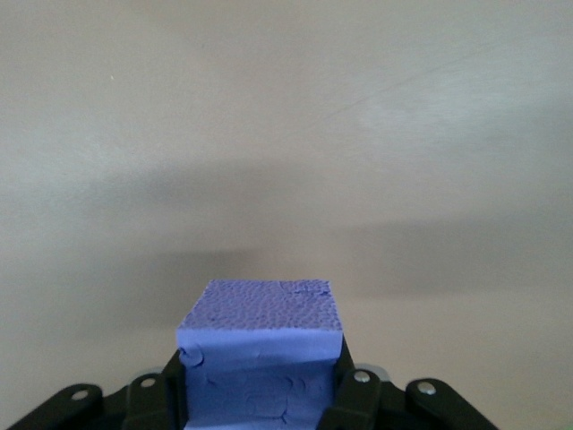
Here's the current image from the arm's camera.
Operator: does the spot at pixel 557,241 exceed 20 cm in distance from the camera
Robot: yep
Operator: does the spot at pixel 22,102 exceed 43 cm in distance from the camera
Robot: nope
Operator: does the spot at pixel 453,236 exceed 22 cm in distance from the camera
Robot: yep
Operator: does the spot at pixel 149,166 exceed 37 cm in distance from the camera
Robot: nope
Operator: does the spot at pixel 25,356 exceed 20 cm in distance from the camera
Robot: yep
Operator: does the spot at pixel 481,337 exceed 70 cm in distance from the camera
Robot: nope
